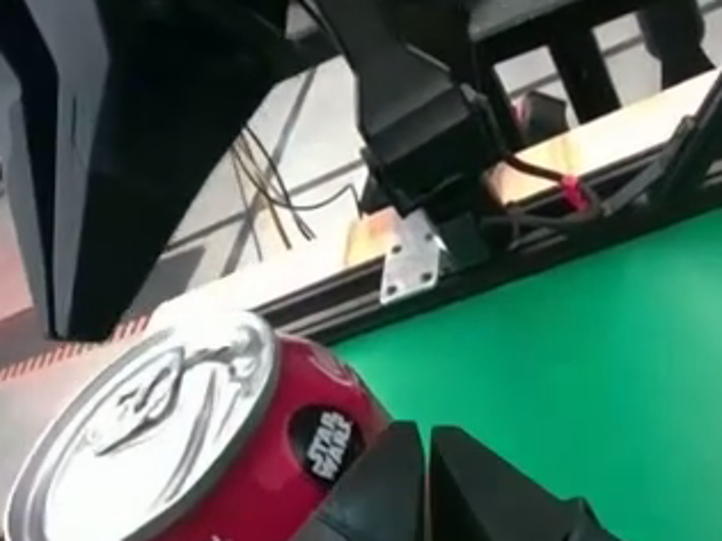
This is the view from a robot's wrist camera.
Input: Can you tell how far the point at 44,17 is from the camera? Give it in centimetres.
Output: 14.7 cm
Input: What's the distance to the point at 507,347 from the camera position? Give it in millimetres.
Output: 493 mm
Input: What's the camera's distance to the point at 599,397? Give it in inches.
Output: 16.7 in
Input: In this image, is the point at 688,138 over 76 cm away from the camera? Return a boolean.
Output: false
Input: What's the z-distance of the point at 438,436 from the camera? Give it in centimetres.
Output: 9.9 cm
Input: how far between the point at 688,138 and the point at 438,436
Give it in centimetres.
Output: 43.9 cm
